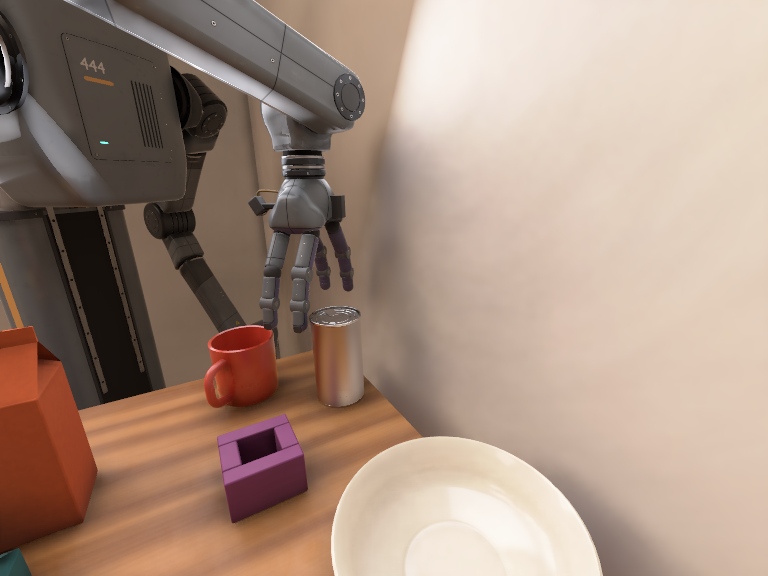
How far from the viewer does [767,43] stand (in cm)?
18.3

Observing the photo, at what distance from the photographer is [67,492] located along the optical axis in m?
0.30

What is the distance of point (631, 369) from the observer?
10.63 inches

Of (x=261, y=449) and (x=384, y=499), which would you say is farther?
(x=261, y=449)

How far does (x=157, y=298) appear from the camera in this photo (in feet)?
4.41

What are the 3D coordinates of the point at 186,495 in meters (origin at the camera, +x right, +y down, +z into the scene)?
(-0.192, 0.202, 0.341)

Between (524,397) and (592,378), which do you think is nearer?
(592,378)

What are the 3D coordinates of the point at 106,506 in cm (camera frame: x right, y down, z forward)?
(-26.3, 20.7, 33.1)

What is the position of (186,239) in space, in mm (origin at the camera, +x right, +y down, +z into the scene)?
(-575, -141, 1019)

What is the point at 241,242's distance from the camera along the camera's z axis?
4.726 ft

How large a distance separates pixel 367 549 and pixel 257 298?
1.38m

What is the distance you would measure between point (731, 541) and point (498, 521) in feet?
0.49

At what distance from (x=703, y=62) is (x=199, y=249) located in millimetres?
1108

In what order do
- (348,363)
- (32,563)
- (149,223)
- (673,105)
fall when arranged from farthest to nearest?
(149,223) > (348,363) > (32,563) > (673,105)

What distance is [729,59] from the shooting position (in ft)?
0.64

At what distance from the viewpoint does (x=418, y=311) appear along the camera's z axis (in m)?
0.52

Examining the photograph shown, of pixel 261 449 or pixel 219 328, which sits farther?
pixel 219 328

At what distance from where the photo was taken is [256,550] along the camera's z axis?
0.947ft

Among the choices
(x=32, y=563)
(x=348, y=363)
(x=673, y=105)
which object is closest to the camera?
(x=673, y=105)

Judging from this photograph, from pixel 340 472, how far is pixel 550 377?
232 millimetres

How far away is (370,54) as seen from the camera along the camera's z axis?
0.52m

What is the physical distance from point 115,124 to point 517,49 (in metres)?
0.65

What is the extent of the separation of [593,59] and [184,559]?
50.0 cm
